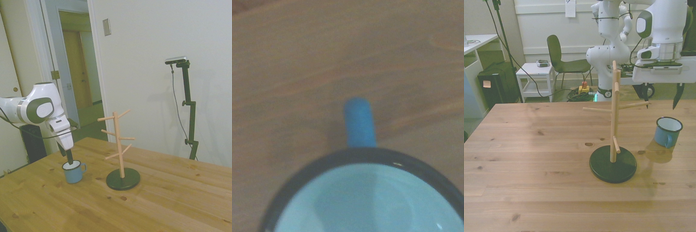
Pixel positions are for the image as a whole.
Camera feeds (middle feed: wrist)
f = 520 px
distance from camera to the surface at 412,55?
0.282 metres

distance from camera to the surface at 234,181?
0.281 metres

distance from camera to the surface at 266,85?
0.287 metres

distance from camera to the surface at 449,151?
0.273 metres

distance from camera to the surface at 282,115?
0.283 metres

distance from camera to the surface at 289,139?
0.281 metres

